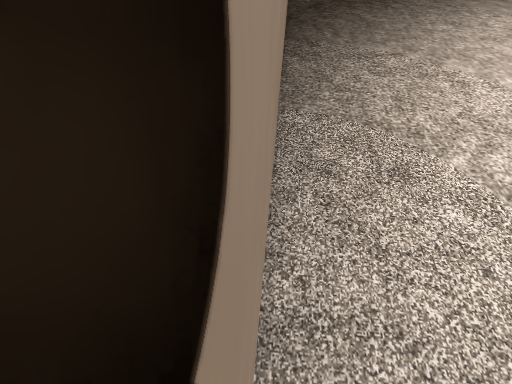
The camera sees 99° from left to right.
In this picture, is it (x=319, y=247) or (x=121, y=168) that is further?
(x=319, y=247)

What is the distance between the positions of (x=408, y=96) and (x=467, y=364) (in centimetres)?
90.6

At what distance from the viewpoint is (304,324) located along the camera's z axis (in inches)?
18.42

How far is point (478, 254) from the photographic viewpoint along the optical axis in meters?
0.546

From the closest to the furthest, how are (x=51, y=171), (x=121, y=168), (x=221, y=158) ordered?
1. (x=51, y=171)
2. (x=121, y=168)
3. (x=221, y=158)

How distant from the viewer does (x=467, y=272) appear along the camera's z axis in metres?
0.523

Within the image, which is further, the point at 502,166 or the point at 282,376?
the point at 502,166

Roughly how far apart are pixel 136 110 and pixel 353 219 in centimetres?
59.4

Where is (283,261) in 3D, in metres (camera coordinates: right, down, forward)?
(0.068, 0.171, 0.543)

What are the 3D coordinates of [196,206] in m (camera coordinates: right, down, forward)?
(-0.068, 0.017, 0.252)

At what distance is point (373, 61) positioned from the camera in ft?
3.540

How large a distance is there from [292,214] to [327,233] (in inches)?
4.09

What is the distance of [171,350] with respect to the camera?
0.215 meters

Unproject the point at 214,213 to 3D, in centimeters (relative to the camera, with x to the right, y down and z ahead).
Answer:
(-6.3, 3.3, 33.6)

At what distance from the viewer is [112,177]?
116mm

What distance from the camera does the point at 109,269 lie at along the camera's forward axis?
0.120 metres

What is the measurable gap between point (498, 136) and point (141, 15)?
1.131 metres

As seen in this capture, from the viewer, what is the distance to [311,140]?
77.8 cm

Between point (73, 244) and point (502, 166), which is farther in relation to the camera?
point (502, 166)

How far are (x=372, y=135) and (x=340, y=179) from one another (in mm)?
250

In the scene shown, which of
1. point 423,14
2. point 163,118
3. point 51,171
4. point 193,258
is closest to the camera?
point 51,171

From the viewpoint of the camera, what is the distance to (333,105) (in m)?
0.888

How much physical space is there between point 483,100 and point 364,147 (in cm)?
60.8
